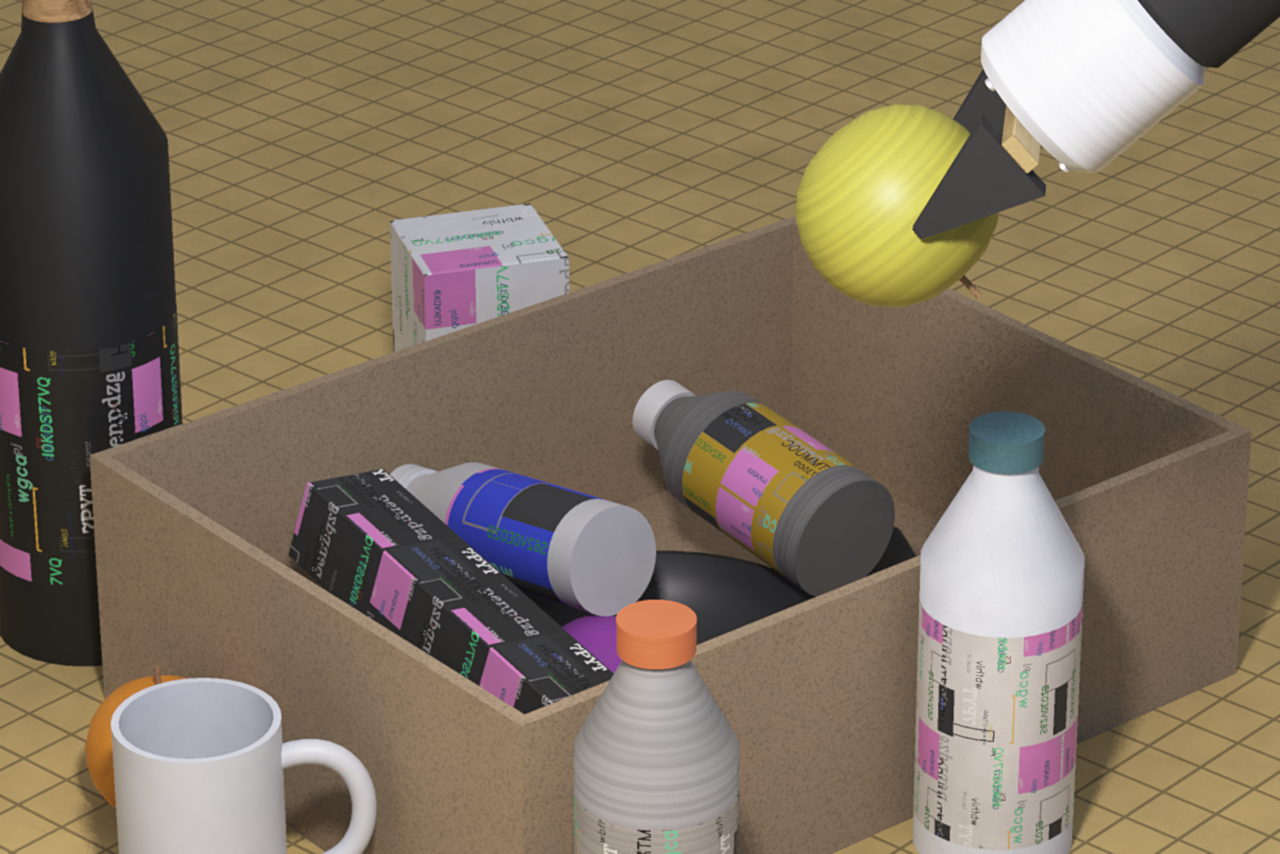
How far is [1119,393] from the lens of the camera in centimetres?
203.9

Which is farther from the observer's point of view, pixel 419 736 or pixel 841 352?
pixel 841 352

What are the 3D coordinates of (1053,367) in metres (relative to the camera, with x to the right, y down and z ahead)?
(0.186, -0.027, 2.070)

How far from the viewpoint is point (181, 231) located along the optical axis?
8.131 ft

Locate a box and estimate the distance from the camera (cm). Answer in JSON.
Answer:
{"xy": [436, 591], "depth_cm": 191.0}

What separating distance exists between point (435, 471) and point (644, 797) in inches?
14.81

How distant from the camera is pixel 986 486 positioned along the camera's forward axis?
1831mm

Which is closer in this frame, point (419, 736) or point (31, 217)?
point (419, 736)

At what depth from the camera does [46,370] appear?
198.5cm

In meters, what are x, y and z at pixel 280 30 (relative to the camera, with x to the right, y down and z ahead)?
(-0.214, -0.236, 2.744)

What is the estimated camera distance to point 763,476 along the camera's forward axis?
2.007 metres

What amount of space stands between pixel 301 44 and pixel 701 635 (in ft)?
2.577

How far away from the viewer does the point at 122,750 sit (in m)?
1.807

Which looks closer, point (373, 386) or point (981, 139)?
point (981, 139)

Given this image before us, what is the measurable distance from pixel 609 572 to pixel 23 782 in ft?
0.869

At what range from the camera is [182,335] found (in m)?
2.360

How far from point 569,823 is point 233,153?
2.822ft

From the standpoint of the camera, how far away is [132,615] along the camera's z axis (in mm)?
1980
